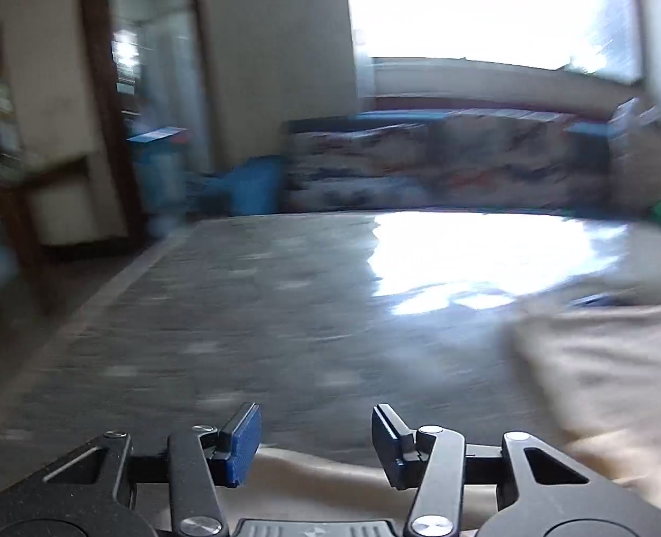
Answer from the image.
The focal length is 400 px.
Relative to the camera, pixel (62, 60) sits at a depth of 1.89 m.
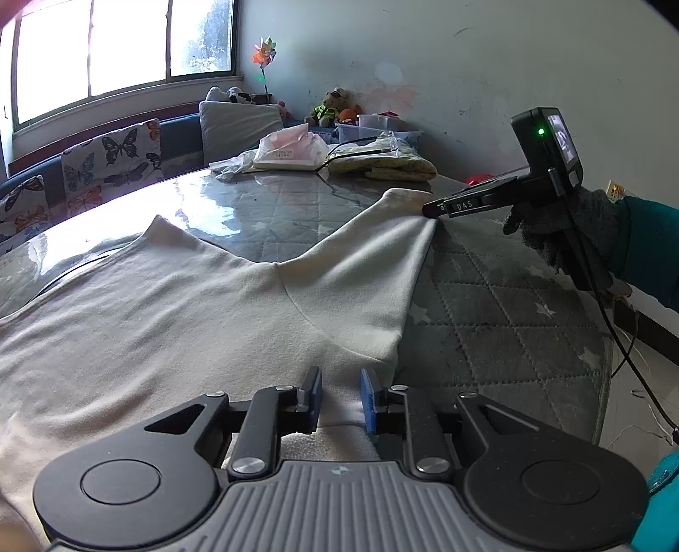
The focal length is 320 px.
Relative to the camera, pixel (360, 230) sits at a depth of 0.31 m.
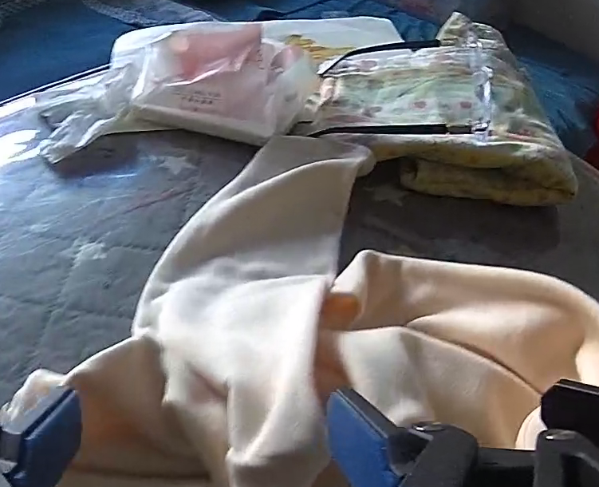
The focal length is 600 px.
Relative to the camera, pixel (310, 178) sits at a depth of 0.35 m.
